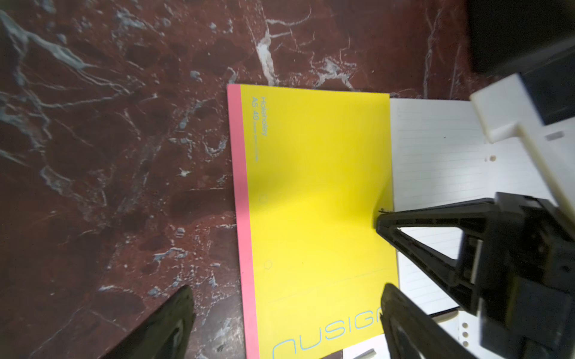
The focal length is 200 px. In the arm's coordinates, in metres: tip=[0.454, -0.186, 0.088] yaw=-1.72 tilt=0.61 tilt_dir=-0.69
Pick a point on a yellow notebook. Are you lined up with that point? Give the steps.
Yellow notebook: at (312, 138)
Going straight down, the gripper lands at: (258, 251)
Offset right in the picture ≈ 0.046 m
Offset up in the picture ≈ 0.087 m
Picture right, in the arm's axes = (cos(yaw), sin(yaw)) = (cos(-1.72), sin(-1.72)) = (-0.149, -0.989)
Picture up, in the arm's axes = (-sin(yaw), cos(yaw)) = (0.989, -0.149)
Move = offset right × picture right + offset up × picture up = 0.046 × (-0.149, -0.989) + 0.087 × (0.989, -0.149) = (0.079, -0.058) m
New position = tip + move = (0.454, -0.186) + (0.079, -0.058) = (0.533, -0.244) m
Length of the move = √(0.079² + (-0.058)²) = 0.098 m
Lined up (within 0.02 m)? 0.098 ≥ 0.02, so no
